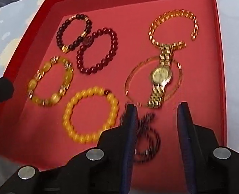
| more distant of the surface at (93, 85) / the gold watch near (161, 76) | The surface at (93, 85). |
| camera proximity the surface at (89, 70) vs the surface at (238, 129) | The surface at (238, 129). |
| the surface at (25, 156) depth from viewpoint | 243 mm. |
